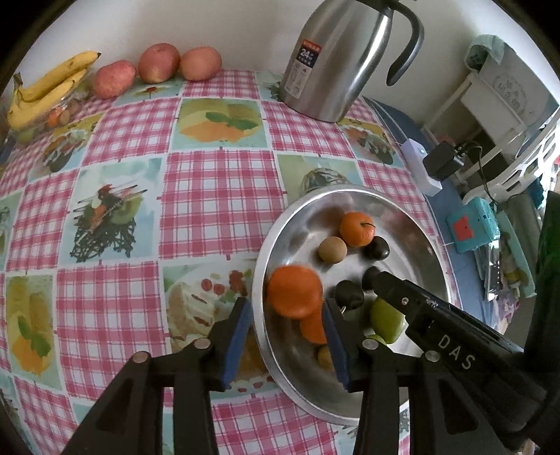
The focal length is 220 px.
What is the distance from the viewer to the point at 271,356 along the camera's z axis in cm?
12.8

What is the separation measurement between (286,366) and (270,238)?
0.314ft

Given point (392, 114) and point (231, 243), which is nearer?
point (231, 243)

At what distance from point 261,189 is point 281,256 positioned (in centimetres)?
7.7

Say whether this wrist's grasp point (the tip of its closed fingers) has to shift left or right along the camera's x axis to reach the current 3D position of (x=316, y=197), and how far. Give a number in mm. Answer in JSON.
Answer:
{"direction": "right", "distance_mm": 30}

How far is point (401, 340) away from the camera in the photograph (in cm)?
19.4

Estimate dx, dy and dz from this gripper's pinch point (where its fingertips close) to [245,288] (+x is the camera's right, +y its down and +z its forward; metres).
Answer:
(-0.031, 0.000, 0.042)

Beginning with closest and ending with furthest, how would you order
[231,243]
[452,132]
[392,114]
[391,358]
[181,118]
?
[391,358]
[231,243]
[181,118]
[392,114]
[452,132]

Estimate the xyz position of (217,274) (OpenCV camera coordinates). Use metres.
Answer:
(-0.054, 0.023, 0.169)

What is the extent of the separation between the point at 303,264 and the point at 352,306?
0.058m

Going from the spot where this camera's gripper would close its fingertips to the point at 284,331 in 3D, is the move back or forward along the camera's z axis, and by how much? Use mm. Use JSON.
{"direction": "forward", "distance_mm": 32}

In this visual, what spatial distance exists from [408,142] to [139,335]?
0.483 m

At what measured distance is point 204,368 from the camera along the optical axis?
59mm

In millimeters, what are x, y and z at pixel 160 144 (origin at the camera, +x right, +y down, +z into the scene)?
(-140, -116, 195)

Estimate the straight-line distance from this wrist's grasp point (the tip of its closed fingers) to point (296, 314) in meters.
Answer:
0.019

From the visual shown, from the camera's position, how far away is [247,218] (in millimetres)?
195

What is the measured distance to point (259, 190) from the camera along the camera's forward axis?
21.0 centimetres

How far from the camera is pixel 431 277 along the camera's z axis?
0.216 m

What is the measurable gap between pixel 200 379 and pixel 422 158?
1.410ft

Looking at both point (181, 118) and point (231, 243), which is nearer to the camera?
point (231, 243)

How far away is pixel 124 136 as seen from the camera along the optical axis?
18.4 centimetres

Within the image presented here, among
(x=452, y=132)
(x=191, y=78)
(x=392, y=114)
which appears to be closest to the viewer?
(x=191, y=78)

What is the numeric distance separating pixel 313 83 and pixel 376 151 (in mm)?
147

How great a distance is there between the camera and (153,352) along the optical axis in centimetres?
13.0

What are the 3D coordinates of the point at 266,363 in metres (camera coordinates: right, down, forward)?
(-0.011, 0.077, 0.126)

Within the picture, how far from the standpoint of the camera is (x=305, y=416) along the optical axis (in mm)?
141

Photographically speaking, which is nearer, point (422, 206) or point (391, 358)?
point (391, 358)
